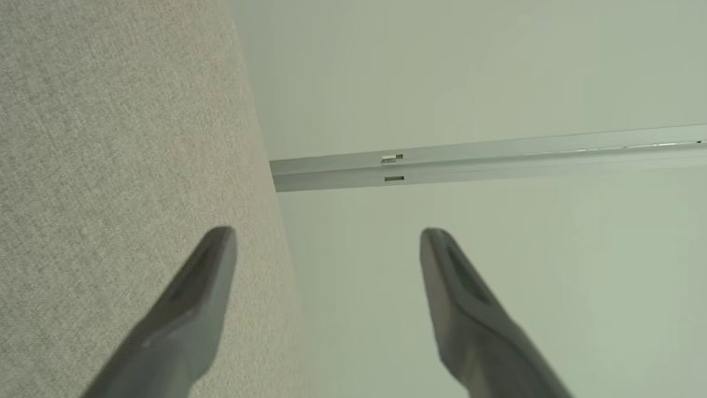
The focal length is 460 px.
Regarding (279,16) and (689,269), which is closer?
(279,16)

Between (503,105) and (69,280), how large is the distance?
2.093 feet

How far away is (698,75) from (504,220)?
1.071ft

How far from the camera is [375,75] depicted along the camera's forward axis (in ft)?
2.213

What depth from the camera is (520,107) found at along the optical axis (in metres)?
0.689

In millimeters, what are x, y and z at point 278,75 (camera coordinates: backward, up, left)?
(-683, 186, 113)

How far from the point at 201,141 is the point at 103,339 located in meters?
0.150

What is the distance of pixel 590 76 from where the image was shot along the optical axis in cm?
66.8

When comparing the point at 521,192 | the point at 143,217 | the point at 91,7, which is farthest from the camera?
the point at 521,192

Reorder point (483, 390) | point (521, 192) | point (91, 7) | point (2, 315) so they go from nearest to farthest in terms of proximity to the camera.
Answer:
point (483, 390), point (2, 315), point (91, 7), point (521, 192)

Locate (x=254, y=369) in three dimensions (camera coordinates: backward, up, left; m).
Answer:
(-0.376, -0.145, 0.084)

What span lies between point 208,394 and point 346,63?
510 mm

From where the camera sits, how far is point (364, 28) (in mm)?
651

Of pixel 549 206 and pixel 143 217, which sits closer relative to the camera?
pixel 143 217

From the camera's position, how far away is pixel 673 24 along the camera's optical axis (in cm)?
63.7

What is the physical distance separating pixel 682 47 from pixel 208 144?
66.1 centimetres

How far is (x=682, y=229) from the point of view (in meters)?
0.756

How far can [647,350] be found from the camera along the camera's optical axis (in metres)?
0.849

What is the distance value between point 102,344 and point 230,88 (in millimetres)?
236

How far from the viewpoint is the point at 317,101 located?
2.288ft

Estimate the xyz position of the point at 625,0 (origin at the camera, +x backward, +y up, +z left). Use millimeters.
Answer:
(-627, 260, -354)

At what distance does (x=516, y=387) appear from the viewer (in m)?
0.072

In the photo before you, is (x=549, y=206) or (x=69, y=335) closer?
(x=69, y=335)
